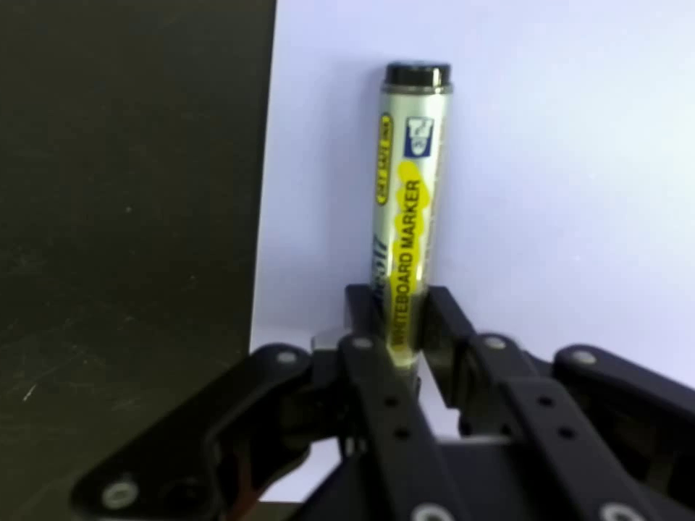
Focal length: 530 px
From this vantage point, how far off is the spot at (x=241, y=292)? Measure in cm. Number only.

17

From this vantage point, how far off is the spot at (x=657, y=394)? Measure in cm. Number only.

11

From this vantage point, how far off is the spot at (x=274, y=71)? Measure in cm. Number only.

15

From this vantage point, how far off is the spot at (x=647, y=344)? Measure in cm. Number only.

21

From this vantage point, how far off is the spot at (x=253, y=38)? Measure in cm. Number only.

14

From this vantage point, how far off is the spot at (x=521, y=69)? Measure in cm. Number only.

16

